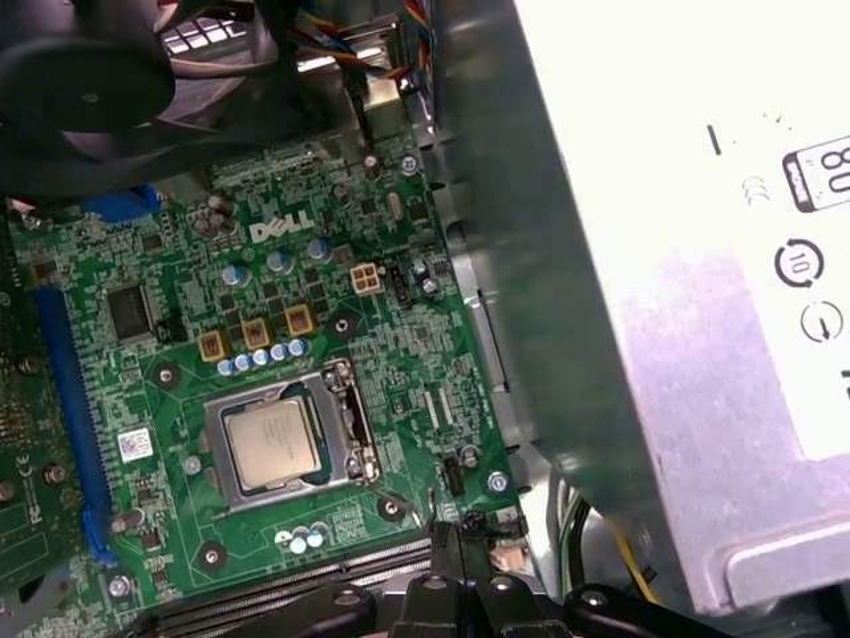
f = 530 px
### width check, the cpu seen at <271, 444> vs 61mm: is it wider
no

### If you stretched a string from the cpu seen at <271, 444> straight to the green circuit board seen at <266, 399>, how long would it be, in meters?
roughly 0.018m

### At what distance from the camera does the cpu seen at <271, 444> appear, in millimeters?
roughly 206mm

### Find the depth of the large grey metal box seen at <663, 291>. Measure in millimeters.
roughly 70mm

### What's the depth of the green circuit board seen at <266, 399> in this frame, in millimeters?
roughly 209mm

